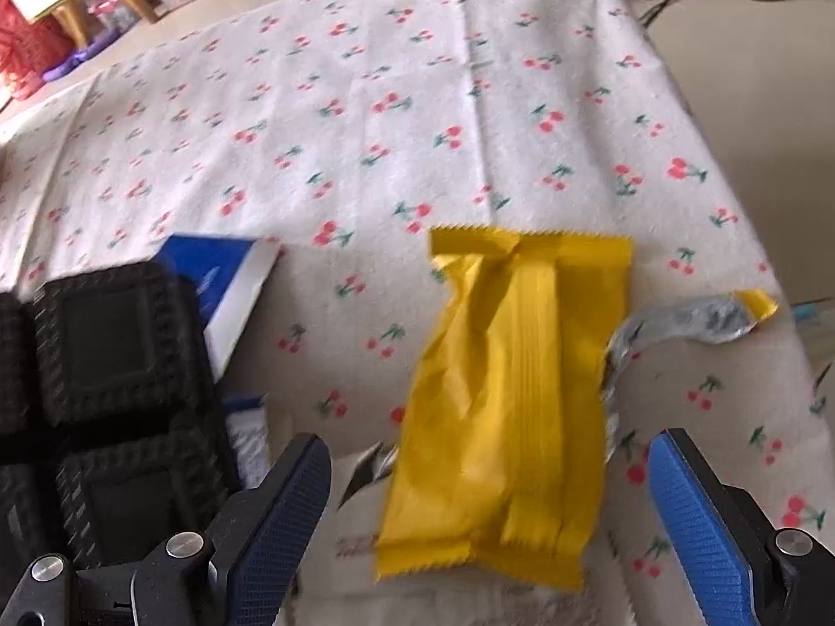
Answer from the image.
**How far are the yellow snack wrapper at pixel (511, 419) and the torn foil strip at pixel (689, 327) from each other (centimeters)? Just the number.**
8.3

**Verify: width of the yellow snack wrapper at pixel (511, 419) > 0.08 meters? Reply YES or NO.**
NO

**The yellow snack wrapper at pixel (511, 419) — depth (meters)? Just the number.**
0.136

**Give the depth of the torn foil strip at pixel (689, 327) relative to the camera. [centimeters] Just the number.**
18.0

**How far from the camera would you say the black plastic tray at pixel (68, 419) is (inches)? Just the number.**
3.9

